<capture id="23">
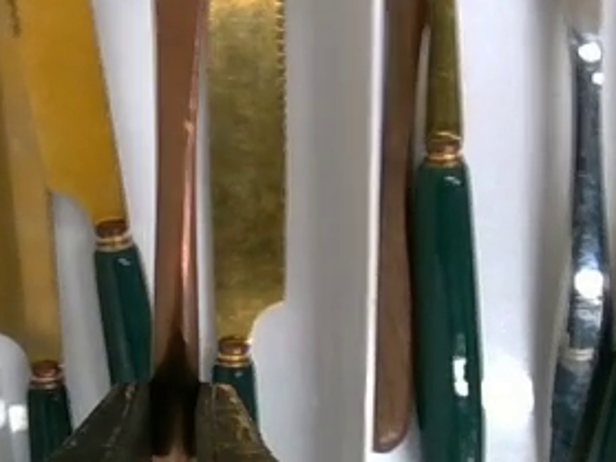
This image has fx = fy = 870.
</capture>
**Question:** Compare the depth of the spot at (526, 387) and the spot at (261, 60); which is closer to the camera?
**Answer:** the spot at (261, 60)

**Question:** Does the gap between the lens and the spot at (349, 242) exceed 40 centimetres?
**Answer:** no

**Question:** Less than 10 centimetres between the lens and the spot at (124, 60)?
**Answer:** no

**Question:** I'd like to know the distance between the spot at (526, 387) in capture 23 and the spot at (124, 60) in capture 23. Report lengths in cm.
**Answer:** 11.6 centimetres

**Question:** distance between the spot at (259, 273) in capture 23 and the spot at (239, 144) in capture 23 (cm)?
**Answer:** 2.8 centimetres

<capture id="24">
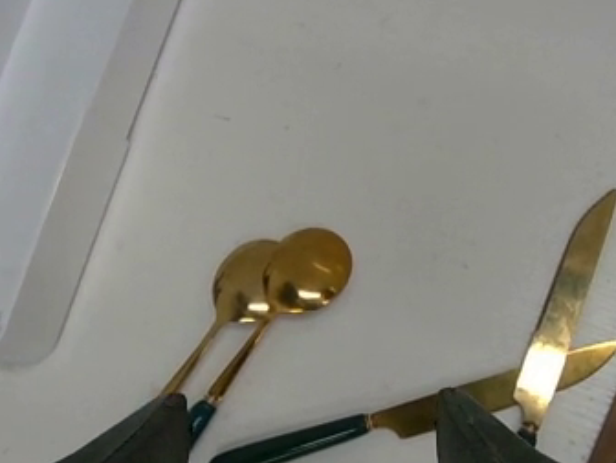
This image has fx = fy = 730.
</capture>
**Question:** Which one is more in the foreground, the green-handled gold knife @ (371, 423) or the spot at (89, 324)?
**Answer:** the green-handled gold knife @ (371, 423)

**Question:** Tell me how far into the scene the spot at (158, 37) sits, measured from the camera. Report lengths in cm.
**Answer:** 42.1 centimetres

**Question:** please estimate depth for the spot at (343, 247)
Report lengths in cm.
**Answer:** 35.7 centimetres

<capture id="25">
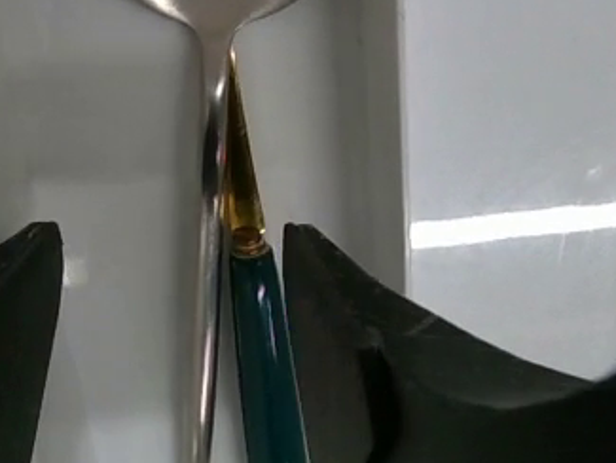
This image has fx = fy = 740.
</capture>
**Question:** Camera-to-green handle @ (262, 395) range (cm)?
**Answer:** 18.2 centimetres

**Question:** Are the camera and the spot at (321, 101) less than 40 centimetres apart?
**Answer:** yes

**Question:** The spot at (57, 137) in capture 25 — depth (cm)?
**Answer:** 15.6 centimetres

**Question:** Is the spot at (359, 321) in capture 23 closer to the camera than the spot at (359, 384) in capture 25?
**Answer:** no

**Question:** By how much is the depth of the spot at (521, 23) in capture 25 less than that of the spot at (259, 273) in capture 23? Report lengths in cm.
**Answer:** 2.5 centimetres

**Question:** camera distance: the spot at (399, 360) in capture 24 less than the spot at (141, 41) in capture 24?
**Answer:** yes

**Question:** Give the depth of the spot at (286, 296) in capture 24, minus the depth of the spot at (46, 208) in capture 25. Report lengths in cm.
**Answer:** 19.2 centimetres

